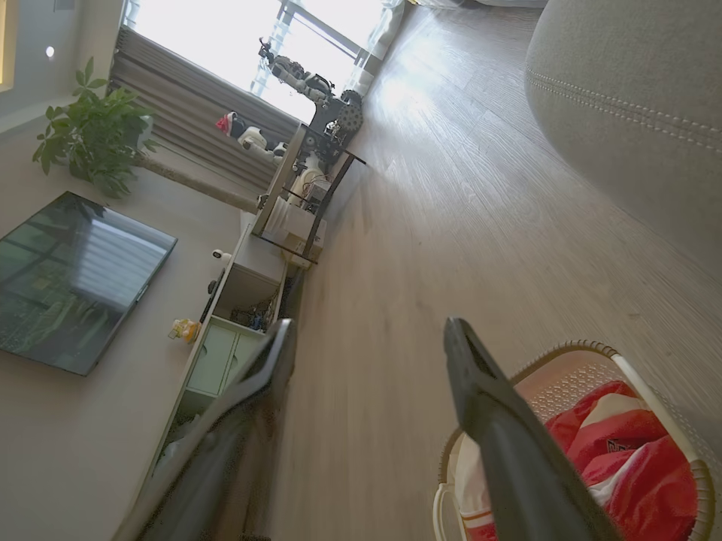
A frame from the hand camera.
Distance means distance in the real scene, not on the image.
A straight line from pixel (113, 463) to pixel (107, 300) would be 0.89 metres long.
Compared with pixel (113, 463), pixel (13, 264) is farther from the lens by 0.40 metres.
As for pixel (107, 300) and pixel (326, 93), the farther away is pixel (326, 93).
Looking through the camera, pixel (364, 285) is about 1.53 metres away.
